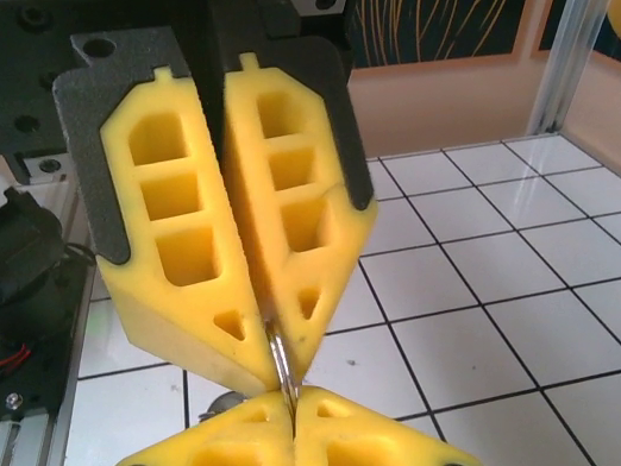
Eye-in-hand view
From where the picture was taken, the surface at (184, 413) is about 390 millimeters away.
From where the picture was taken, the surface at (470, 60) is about 743 millimeters away.
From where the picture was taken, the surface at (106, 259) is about 80 millimeters away.
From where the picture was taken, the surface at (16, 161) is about 122 millimeters away.
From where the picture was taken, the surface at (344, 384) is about 414 millimeters away.
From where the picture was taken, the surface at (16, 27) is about 91 millimeters away.
